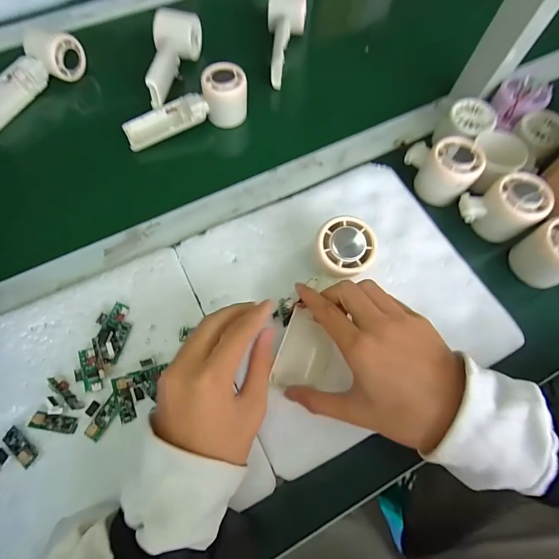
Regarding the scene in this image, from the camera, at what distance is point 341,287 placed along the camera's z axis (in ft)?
0.957

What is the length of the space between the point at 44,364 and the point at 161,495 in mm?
180

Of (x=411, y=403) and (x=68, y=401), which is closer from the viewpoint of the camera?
(x=411, y=403)

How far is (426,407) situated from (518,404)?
0.054 metres

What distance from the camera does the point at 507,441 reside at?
0.727 feet

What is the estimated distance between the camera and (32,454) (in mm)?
274

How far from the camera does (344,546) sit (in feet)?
1.327

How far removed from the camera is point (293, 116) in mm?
812

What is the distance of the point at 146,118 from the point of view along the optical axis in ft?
1.411

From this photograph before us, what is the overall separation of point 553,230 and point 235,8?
0.687 metres

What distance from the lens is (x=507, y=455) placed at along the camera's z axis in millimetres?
220

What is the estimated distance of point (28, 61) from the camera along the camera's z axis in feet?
1.384

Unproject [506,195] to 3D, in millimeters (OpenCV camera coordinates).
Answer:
(228, -87, 363)

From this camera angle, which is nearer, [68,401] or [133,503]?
[133,503]

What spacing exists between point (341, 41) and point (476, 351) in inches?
27.51

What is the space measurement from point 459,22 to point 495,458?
85.9 centimetres

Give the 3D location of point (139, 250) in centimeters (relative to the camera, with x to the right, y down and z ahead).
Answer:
(-15.8, -3.3, 37.3)

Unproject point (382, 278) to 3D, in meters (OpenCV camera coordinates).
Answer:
(0.106, -0.002, 0.366)

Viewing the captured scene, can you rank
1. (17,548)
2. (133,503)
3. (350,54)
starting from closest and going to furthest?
(133,503) < (17,548) < (350,54)

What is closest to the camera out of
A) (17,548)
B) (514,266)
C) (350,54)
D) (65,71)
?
(17,548)

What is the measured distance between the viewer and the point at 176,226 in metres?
0.382

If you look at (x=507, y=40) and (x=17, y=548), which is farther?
(x=507, y=40)

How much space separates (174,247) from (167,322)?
0.275 ft
